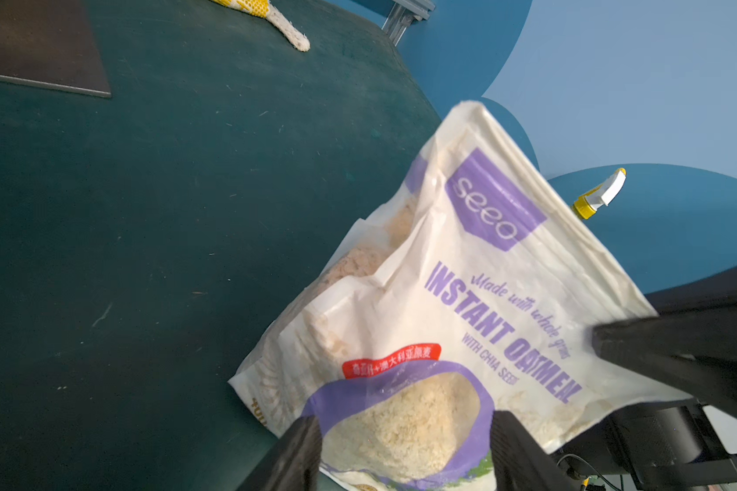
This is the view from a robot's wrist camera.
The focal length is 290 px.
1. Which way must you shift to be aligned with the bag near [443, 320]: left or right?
right
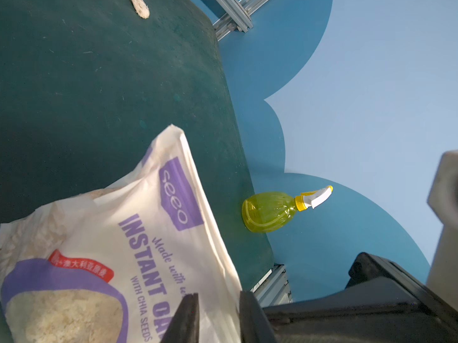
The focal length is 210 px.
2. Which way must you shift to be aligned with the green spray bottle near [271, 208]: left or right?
right
